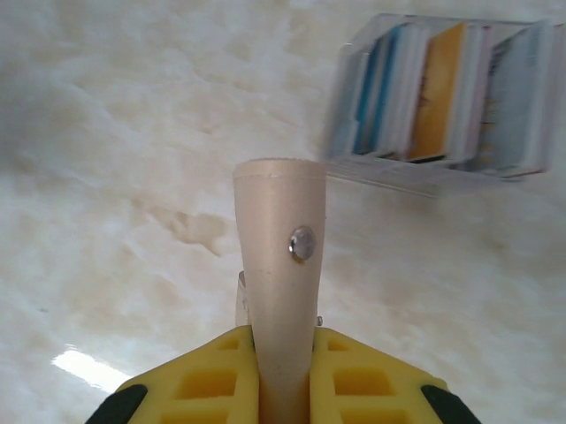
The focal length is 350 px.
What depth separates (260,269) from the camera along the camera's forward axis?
6.8 cm

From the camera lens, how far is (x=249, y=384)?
0.06 meters

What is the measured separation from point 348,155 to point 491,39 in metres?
0.11

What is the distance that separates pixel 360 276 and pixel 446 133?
0.367ft

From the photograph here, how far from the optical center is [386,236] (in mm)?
255

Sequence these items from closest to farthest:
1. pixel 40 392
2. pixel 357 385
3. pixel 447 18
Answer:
pixel 357 385, pixel 40 392, pixel 447 18

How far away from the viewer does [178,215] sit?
0.26 metres

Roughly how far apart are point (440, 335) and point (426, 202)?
0.10 meters

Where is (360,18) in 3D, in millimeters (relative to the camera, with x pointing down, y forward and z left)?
(-160, 281, -63)

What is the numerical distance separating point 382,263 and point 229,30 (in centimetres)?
22.1

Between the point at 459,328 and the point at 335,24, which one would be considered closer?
the point at 459,328

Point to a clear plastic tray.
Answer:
(416, 172)

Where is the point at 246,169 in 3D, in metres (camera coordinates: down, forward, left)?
(-0.009, 0.067, 0.007)

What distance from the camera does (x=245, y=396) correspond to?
6.0 cm

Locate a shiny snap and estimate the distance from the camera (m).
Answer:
(301, 243), 0.067 m

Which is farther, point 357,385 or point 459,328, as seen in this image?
point 459,328

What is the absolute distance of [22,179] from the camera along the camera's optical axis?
267 millimetres

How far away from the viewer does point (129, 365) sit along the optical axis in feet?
0.81

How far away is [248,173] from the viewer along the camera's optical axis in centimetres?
6.6
